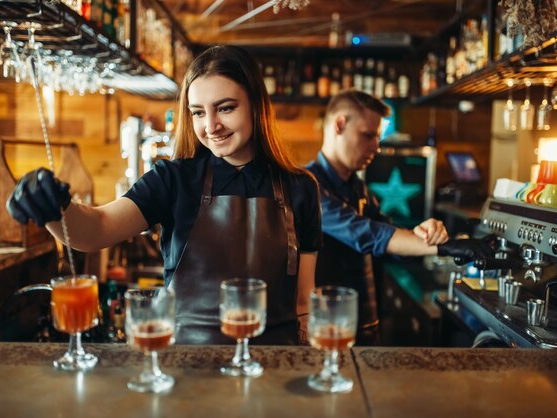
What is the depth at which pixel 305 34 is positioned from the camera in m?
5.66

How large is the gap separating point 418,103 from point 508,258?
3227 mm

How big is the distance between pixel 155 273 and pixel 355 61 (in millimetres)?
2893

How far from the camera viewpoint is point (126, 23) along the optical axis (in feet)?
11.0

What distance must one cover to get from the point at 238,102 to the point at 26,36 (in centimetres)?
144

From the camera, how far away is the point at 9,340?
94.8 inches

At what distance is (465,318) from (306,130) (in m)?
3.50

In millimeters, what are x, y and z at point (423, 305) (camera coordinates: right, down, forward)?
(772, 513, 3143)

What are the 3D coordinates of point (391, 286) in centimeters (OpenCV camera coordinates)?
(84, 57, 437)

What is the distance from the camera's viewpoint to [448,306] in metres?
2.64

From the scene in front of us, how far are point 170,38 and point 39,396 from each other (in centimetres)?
388

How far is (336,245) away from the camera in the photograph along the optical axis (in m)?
2.60

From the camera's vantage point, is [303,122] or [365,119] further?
[303,122]

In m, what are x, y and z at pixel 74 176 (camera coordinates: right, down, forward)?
(-1.20, -0.19, 3.48)

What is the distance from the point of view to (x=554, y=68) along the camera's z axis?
2.84 m

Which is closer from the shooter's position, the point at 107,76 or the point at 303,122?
the point at 107,76

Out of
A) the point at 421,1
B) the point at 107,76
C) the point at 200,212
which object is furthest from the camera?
the point at 421,1

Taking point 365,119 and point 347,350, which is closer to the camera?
point 347,350

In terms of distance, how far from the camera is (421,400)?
107 cm

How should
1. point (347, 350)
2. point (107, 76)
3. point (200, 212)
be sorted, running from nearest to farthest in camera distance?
point (347, 350) → point (200, 212) → point (107, 76)

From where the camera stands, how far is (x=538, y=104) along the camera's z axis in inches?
162

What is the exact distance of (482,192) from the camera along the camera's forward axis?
5.29 m

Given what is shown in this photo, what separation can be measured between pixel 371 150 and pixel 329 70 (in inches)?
120
